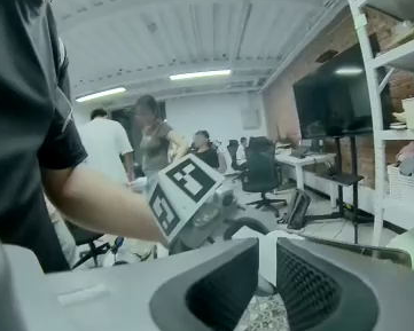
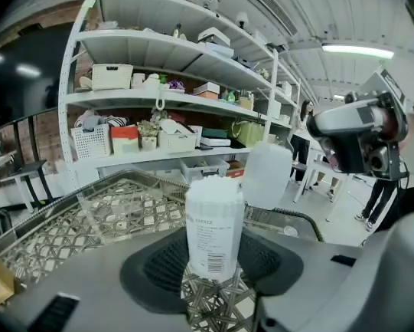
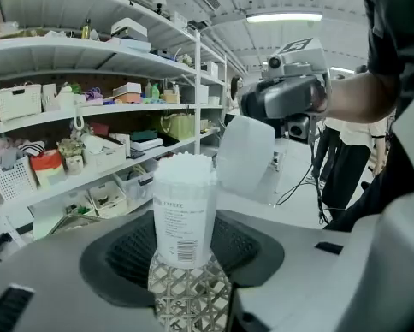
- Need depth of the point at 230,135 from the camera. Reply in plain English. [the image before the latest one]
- The distance between the lens and the point at 230,135 is 4.8 feet.
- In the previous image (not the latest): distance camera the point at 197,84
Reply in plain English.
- The point at 197,84 appears at a camera distance of 4.4 feet.
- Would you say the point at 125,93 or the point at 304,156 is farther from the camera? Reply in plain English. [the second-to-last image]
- As for the point at 125,93 and the point at 304,156, the farther away is the point at 304,156.
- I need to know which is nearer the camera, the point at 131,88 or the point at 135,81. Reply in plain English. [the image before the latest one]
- Between the point at 131,88 and the point at 135,81, the lens is nearest to the point at 131,88.
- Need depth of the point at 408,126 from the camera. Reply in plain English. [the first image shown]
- From where the picture was taken, the point at 408,126 is about 1.3 feet away.
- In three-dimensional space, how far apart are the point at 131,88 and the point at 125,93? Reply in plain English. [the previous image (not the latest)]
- The distance from the point at 131,88 to the point at 125,93 is 0.4 feet.
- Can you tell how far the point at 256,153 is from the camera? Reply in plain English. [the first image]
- The point at 256,153 appears at a camera distance of 8.7 feet.
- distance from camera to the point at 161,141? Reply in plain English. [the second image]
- The point at 161,141 has a depth from the camera of 2.9 feet.
